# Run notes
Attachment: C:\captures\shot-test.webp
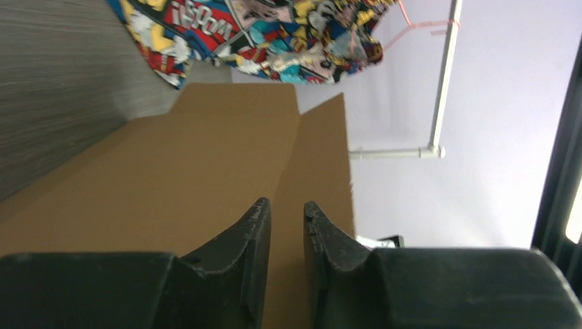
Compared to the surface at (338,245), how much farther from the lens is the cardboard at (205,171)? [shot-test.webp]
The extra depth of the cardboard at (205,171) over the surface at (338,245) is 16.7 cm.
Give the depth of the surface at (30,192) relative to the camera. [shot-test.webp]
From where the picture was taken, the surface at (30,192) is about 26.0 cm away.
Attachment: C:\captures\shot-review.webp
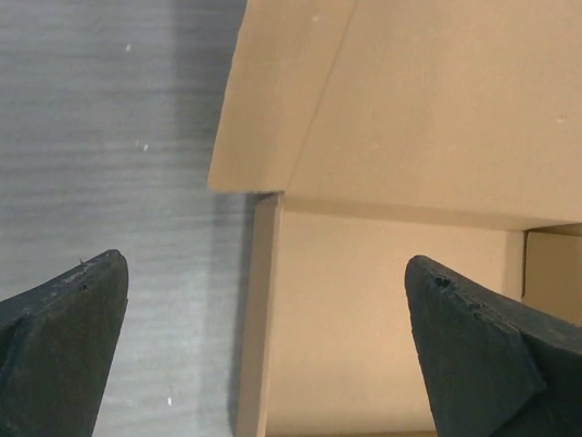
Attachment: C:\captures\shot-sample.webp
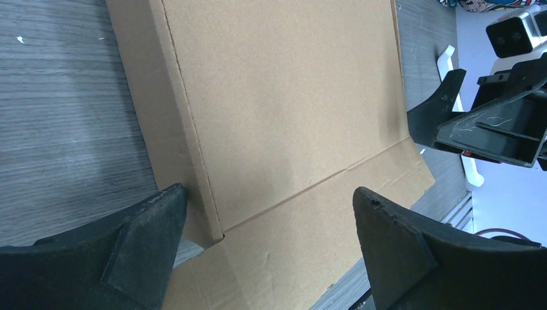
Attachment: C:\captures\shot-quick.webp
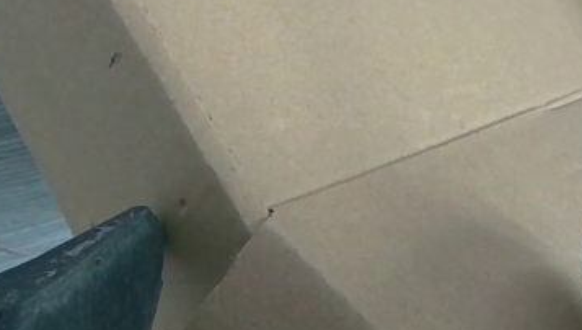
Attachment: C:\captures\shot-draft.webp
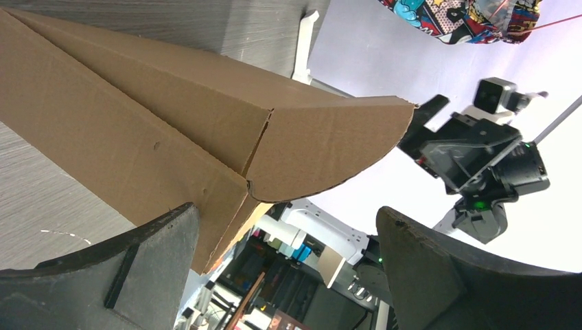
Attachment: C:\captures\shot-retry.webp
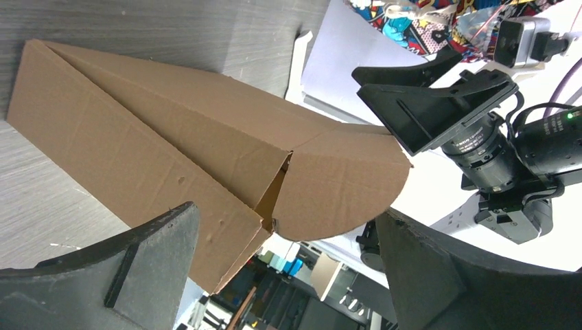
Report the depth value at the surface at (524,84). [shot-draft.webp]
The depth of the surface at (524,84) is 67.6 cm.
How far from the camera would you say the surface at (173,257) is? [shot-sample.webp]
Measured from the camera, the surface at (173,257) is 12.6 cm away.
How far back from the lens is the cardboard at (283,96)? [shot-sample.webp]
The cardboard at (283,96) lies at roughly 18.0 cm from the camera.
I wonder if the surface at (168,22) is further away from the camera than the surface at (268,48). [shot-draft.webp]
no
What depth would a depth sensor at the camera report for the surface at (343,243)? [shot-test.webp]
Seen from the camera, the surface at (343,243) lies at a depth of 8.5 cm.
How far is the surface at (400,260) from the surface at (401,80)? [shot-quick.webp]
Between the surface at (400,260) and the surface at (401,80), the distance is 5.8 cm.
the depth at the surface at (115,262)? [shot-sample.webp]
The picture puts the surface at (115,262) at a depth of 8.1 cm.
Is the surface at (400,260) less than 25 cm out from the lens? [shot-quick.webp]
yes
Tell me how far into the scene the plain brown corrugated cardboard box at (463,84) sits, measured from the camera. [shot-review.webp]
The distance from the camera to the plain brown corrugated cardboard box at (463,84) is 26.1 cm.
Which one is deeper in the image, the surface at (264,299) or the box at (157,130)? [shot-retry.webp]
Depth comparison of the box at (157,130) and the surface at (264,299): the farther is the surface at (264,299).
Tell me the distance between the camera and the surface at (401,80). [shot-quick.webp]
The range from the camera to the surface at (401,80) is 17.8 cm.
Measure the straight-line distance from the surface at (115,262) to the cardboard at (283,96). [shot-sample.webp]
Measured point to point, the surface at (115,262) and the cardboard at (283,96) are 13.2 cm apart.
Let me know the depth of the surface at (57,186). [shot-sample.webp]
The scene depth at the surface at (57,186) is 14.9 cm.
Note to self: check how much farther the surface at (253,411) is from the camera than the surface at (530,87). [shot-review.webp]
Along the optical axis, the surface at (253,411) lies beyond the surface at (530,87) by 5.1 cm.
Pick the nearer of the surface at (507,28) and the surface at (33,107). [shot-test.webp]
Of the surface at (507,28) and the surface at (33,107), the one in front from the camera's view is the surface at (33,107).
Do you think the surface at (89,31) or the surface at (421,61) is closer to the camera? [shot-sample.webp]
Of the surface at (89,31) and the surface at (421,61), the shallower in depth is the surface at (89,31).
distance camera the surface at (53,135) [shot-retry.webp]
The camera's distance to the surface at (53,135) comes out to 18.7 cm.
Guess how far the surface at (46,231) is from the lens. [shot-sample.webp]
The depth of the surface at (46,231) is 14.6 cm.
